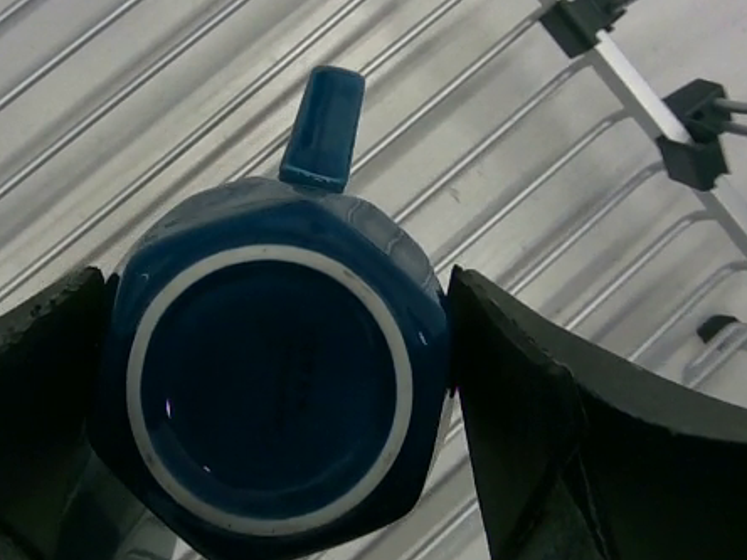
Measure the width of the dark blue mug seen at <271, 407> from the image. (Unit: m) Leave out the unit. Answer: 0.066
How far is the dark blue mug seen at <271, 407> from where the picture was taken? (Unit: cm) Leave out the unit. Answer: 11.3
